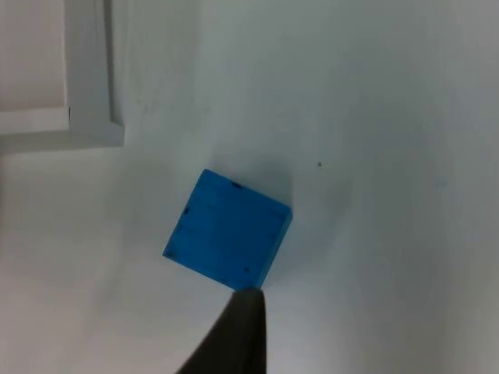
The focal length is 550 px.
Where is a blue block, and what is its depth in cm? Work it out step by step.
Location: (230, 230)
Endpoints: (183, 211), (275, 254)
Span in the image = sqrt((275 - 183)**2 + (254 - 211)**2) = 102 px
Physical span ~ 5.2 cm
Distance from the camera = focal length * physical span / span in the image = 550 * 5.2 / 102 = 28.0 cm
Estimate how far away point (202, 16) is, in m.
0.353
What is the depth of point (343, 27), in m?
0.346
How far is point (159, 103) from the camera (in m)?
0.346
